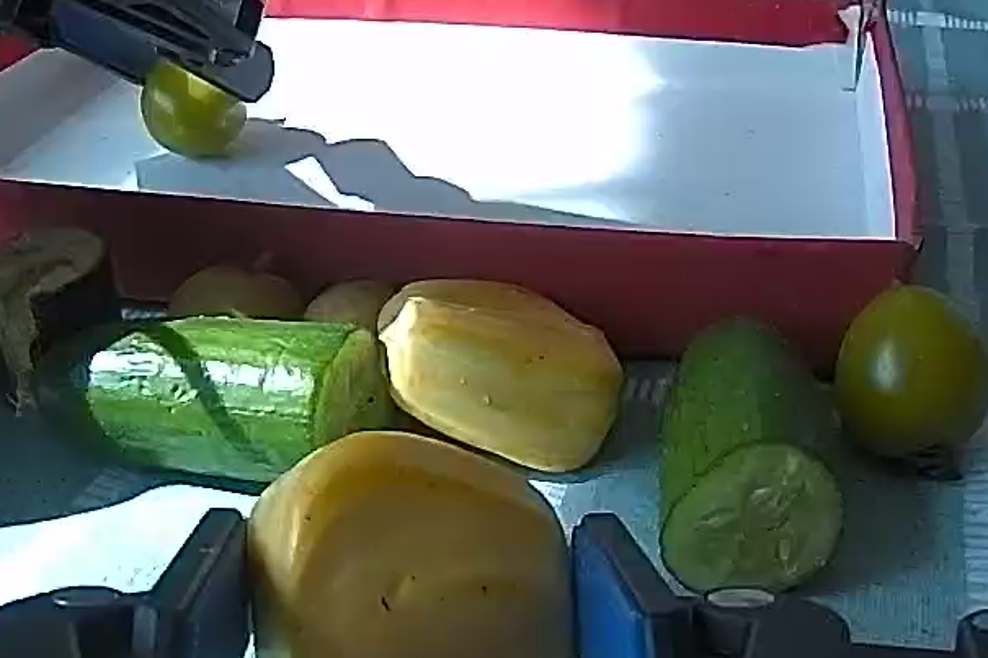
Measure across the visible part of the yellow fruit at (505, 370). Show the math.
Physical size ≈ 5.2 cm
Endpoints: (381, 324), (616, 412)
Size in the image = √((616 - 381)² + (412 - 324)²) = 251 px
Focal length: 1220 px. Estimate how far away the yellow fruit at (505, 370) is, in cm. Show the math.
Depth = focal length × physical size / size in the image = 1220 × 5.2 / 251 = 25.3 cm
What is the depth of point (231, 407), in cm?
23.7
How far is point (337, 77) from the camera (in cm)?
44.6
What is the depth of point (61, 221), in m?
0.311
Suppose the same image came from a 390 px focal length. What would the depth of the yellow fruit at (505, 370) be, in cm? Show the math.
Depth = focal length × physical size / size in the image = 390 × 5.2 / 251 = 8.1 cm
